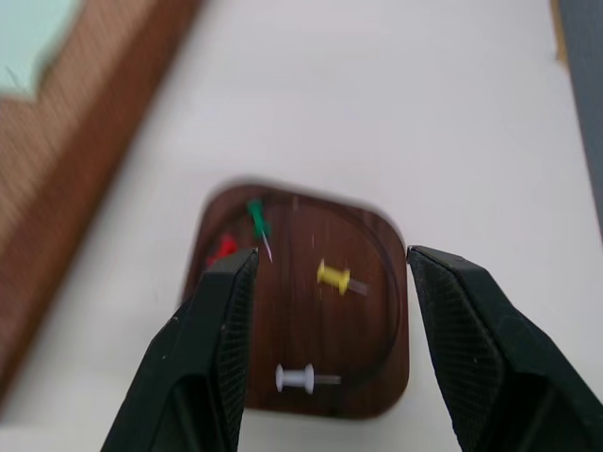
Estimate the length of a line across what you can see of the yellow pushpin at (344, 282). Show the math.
Physical size ≈ 2.4 cm
Opposite edges: (318, 268), (366, 293)
Apparent size = sqrt((366 - 318)^2 + (293 - 268)^2) = 54 px
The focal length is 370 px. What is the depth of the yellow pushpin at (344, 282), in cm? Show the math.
Depth = focal length * physical size / apparent size = 370 * 2.4 / 54 = 16.4 cm
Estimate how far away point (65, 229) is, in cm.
12.7
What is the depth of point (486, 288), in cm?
7.1
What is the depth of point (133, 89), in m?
0.16
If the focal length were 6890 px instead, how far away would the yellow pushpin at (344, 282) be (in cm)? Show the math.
Depth = focal length * physical size / apparent size = 6890 * 2.4 / 54 = 306.2 cm
